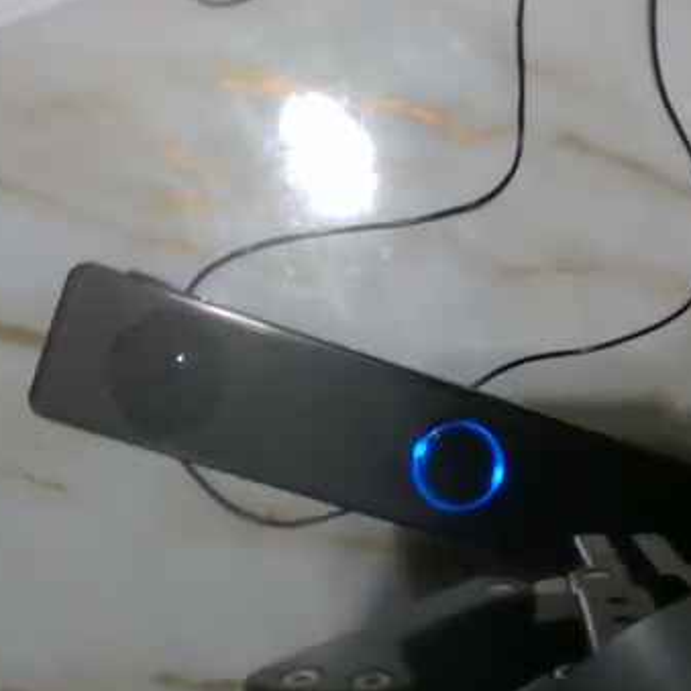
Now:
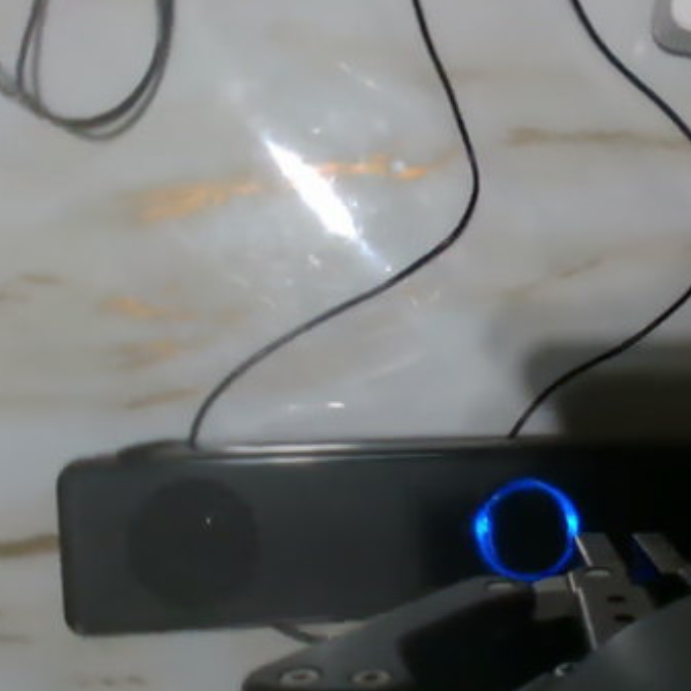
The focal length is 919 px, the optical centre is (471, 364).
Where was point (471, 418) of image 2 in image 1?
[438, 364]
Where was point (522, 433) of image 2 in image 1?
[482, 389]
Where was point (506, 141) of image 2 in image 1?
[553, 139]
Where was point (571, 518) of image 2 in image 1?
[499, 469]
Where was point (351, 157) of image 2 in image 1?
[416, 101]
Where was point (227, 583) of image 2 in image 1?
[183, 419]
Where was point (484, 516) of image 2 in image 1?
[424, 442]
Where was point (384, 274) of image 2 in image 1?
[407, 212]
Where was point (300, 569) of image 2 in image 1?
[252, 430]
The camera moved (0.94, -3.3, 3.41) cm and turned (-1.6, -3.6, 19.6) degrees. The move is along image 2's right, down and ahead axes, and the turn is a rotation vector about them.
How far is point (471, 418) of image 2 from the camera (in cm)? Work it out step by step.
Same point in image 1: (438, 364)
Lens distortion: small
With the camera's turn undone = (438, 364) rotated by (1.6, 3.6, -19.6) degrees = (492, 340)
Shift in y = 340 − 418 = -78 px
Pixels from centre = 340 − 364 = -24 px
Depth = (focal length × move down − pixels from centre × move ahead) / shift = (919 × (-3.3) − (-24) × 3.41) / (-78) = (-3032.7 − (-81.84)) / (-78) = -2950.86 / (-78) = 37.8 cm
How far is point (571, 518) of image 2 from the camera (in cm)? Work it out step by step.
Same point in image 1: (499, 469)
Lens distortion: small
With the camera's turn undone = (499, 469) rotated by (1.6, 3.6, -19.6) degrees = (585, 419)
Shift in y = 419 − 518 = -99 px
Pixels from centre = 419 − 364 = 55 px
Depth = (focal length × move down − pixels from centre × move ahead) / shift = (919 × (-3.3) − 55 × 3.41) / (-99) = (-3032.7 − 187.55) / (-99) = -3220.25 / (-99) = 32.5 cm
